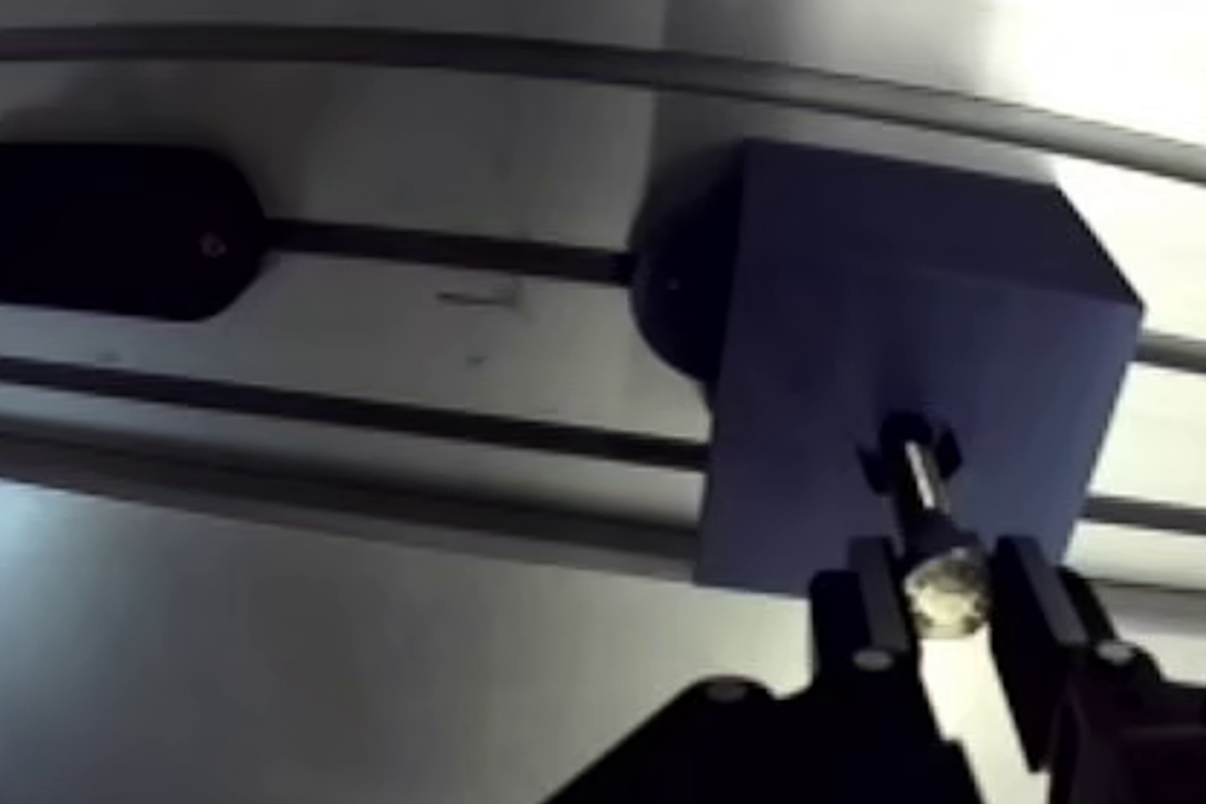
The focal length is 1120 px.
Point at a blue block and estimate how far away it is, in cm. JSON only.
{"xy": [935, 302], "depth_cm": 19.2}
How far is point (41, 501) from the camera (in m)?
0.291
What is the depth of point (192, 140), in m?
0.245
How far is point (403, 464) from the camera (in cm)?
29.7
